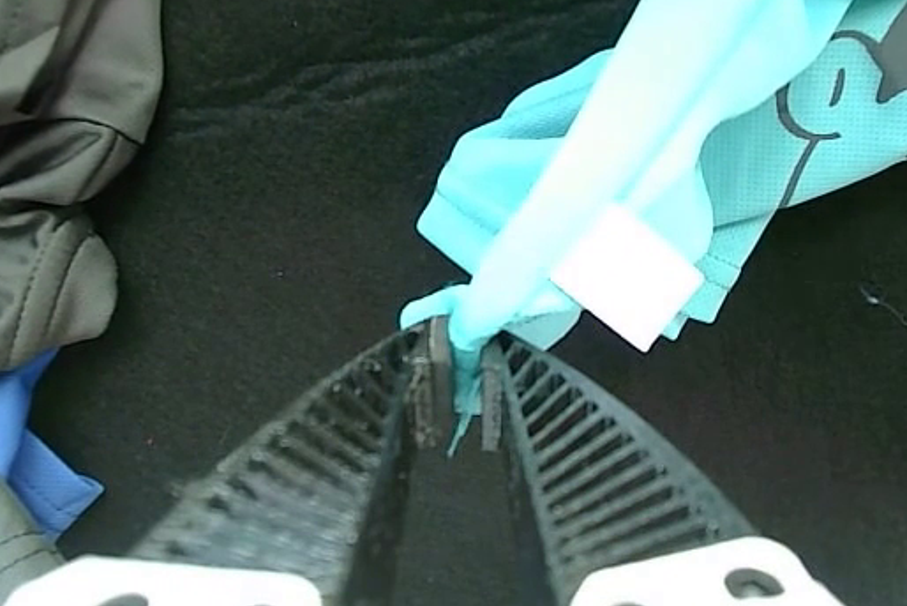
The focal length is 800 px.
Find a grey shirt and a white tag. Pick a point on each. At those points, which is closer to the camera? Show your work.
Grey shirt: pixel (57, 68), depth ≈ 20.5 cm
White tag: pixel (620, 274), depth ≈ 12.9 cm
Depths: 12.9 < 20.5
Answer: white tag
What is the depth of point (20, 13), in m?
0.195
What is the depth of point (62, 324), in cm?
21.4
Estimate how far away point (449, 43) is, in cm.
21.6
